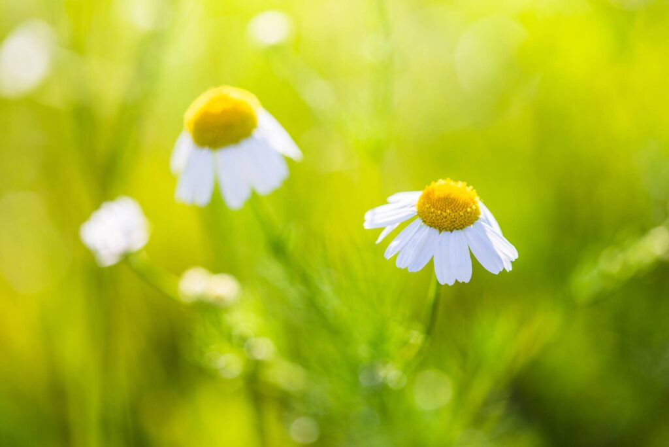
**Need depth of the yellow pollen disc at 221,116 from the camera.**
4.8 in

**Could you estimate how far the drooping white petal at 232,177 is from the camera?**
4.7 in

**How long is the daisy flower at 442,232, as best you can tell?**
0.7 in

